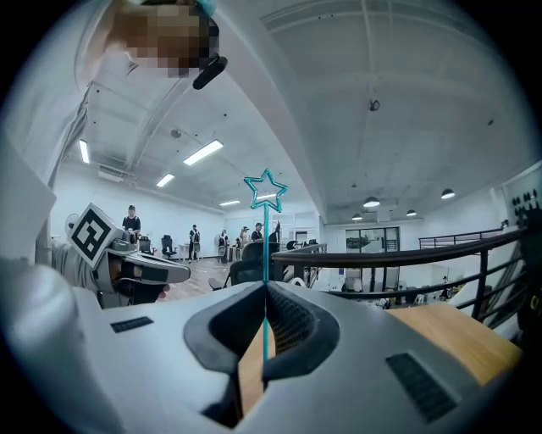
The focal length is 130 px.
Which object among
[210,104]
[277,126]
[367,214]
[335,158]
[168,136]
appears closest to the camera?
[277,126]

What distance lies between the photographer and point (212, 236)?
5638mm

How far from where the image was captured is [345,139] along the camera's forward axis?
8.287 feet

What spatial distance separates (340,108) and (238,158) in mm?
2956

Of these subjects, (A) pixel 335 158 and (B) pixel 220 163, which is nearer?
(A) pixel 335 158

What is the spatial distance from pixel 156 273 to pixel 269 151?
12.482ft

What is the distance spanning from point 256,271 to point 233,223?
15.720ft

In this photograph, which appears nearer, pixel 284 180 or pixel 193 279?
pixel 193 279

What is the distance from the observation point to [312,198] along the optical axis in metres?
3.043

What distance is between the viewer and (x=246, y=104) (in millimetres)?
1969

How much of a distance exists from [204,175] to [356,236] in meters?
7.399

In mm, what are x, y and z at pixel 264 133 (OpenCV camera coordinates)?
(-111, -2039, 2735)

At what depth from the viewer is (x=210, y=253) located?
17.692ft

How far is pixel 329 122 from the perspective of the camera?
2158 millimetres

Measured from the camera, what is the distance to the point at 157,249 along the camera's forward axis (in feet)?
12.840

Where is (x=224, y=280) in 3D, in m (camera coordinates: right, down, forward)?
(-1.179, 1.635, 3.109)

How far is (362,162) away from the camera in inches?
125.82
